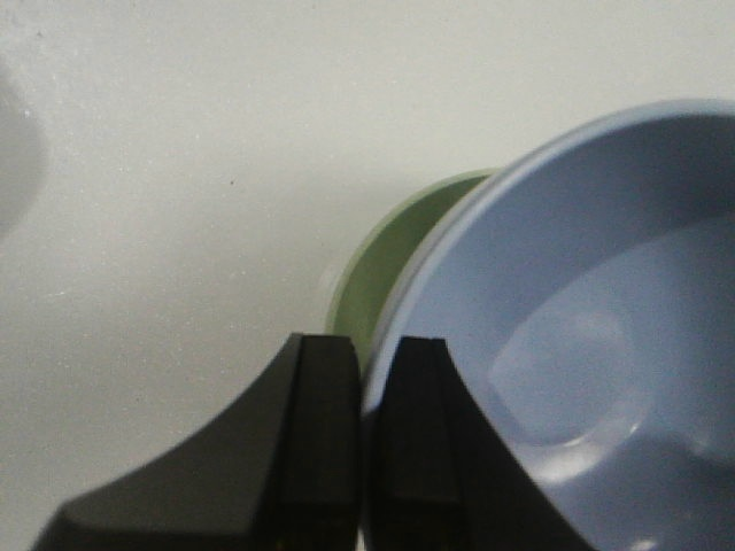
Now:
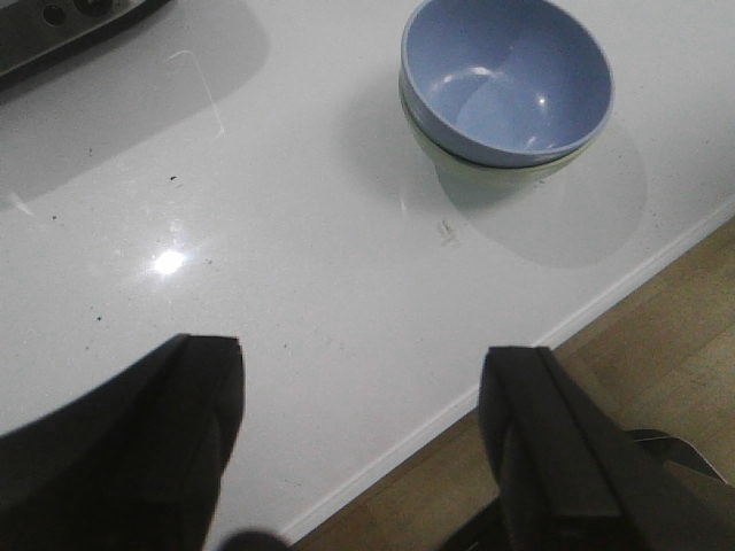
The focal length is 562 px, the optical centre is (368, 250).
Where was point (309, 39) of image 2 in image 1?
[124, 128]
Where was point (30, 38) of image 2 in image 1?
out of view
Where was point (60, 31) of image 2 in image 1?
out of view
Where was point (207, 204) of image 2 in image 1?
out of view
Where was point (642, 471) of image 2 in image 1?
on the gripper
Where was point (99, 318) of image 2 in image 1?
out of view
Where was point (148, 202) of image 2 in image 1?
out of view
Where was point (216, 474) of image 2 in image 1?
on the gripper
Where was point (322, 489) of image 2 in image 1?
out of view
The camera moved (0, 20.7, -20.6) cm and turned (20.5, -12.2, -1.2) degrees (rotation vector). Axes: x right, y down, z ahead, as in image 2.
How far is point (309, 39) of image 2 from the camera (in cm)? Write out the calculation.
Same point in image 1: (124, 128)
Lens distortion: small
With the camera's turn undone = (124, 128) rotated by (-20.5, 12.2, 1.2) degrees = (260, 330)
Parallax in y = 330 - 39 = 291 px
Pixels from centre = 330 - 250 = 80 px
Depth = (focal length * move down - pixels from centre * move ahead) / parallax = (562 * 20.7 - 80 * (-20.6)) / 291 = (11633.4 - (-1648)) / 291 = 13281.4 / 291 = 45.6 cm
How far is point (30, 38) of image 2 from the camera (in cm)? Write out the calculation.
Same point in image 1: out of view, so can't triangulate
Estimated depth: about 41.5 cm
